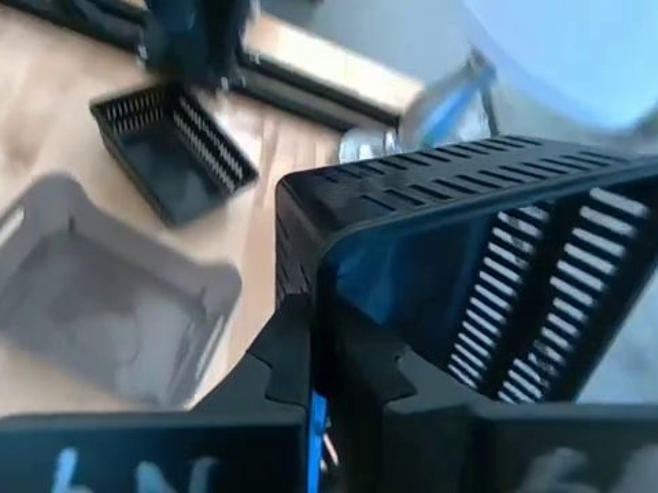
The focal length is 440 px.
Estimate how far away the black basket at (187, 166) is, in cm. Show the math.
Physical size ≈ 15.8 cm
Edges: (131, 94), (217, 205)
Apparent size = √((217 - 131)² + (205 - 94)²) = 140 px
Distance from the camera = focal length × physical size / apparent size = 440 × 15.8 / 140 = 49.7 cm
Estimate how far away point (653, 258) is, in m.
0.136
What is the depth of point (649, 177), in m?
0.131
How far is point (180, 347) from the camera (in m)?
0.431
